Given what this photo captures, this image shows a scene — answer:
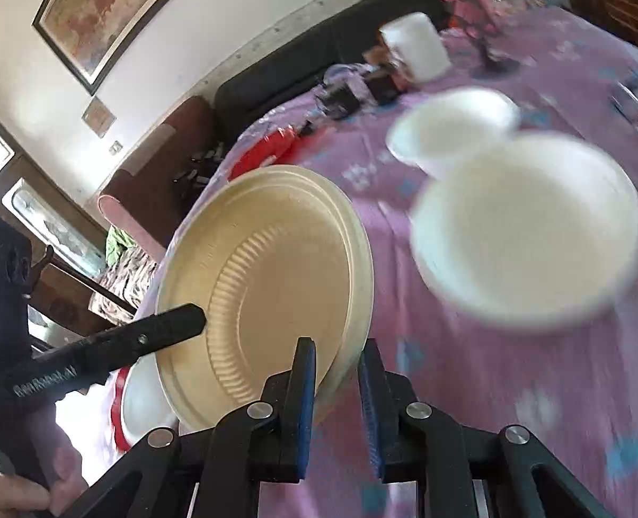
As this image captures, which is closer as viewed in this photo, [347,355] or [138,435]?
[347,355]

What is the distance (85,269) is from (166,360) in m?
3.549

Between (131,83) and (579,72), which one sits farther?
(131,83)

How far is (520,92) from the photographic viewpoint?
31.0 centimetres

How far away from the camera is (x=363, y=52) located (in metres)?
1.278

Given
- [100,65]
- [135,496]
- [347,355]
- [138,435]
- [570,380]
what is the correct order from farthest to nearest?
[100,65], [138,435], [570,380], [347,355], [135,496]

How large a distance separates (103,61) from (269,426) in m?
2.647

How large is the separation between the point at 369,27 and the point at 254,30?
71.5 cm

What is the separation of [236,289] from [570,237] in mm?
228

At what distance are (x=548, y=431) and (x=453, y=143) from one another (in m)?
0.282

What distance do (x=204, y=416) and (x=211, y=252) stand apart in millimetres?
102

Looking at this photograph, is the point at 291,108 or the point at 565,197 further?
the point at 291,108

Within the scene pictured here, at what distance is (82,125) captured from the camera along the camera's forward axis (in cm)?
209.2

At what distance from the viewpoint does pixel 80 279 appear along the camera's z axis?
39.36 inches

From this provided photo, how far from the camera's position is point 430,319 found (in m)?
0.214

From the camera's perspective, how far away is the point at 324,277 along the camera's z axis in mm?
163

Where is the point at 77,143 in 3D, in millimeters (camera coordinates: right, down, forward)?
(-2223, -1063, 2244)

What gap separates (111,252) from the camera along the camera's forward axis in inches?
99.77

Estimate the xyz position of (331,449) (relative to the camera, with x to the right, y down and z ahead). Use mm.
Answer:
(8, 127, 190)

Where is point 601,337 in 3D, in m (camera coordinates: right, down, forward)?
(0.165, 0.045, 0.133)

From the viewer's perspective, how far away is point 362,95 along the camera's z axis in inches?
20.80

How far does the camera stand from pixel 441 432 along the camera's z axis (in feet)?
0.217

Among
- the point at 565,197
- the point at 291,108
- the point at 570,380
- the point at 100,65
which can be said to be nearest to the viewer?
the point at 570,380
